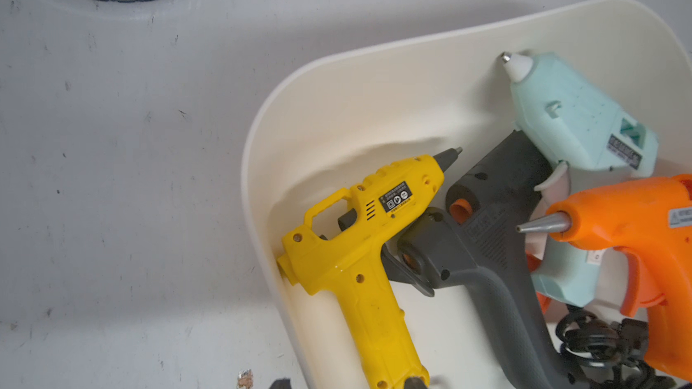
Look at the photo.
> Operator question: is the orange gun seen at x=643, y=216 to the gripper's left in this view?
No.
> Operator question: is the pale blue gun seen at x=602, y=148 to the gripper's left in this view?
No.
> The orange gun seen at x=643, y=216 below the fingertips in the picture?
No.
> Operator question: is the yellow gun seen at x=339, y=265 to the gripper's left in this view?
No.
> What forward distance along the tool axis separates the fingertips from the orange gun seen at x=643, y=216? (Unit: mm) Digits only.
66
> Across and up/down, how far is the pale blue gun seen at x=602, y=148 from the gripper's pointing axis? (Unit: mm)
right by 162, then up by 50
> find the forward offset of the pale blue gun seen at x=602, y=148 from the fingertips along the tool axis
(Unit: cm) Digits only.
10
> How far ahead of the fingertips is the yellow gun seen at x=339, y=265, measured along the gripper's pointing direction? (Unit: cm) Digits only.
6
